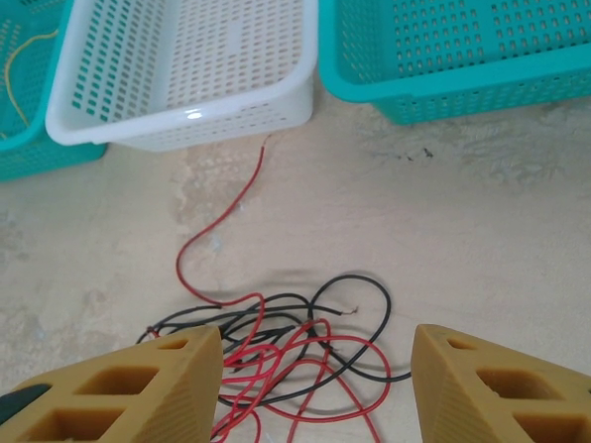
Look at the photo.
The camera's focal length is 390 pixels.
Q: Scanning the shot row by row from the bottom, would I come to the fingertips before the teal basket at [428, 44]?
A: Yes.
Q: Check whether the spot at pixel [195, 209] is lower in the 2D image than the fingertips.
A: No.
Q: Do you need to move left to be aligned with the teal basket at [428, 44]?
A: No.
